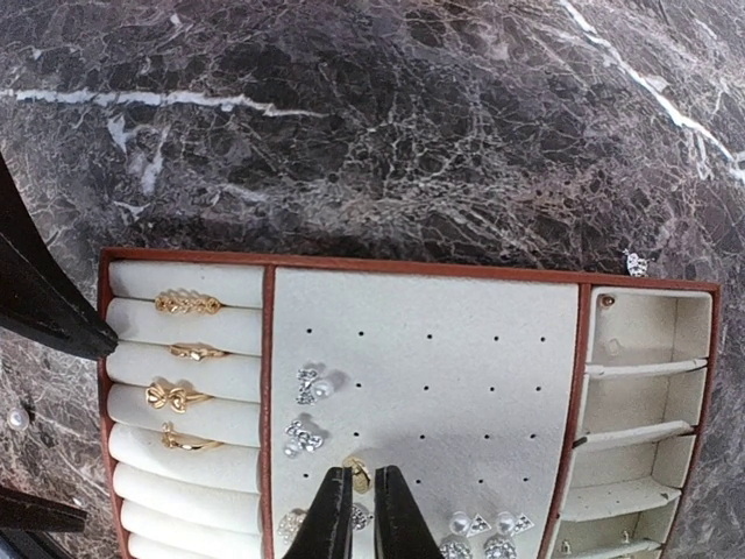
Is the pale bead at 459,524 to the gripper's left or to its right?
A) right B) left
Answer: A)
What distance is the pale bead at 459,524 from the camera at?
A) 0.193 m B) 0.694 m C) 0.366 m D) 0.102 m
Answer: D)
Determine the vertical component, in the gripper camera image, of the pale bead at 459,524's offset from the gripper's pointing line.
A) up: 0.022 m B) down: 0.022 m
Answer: B)
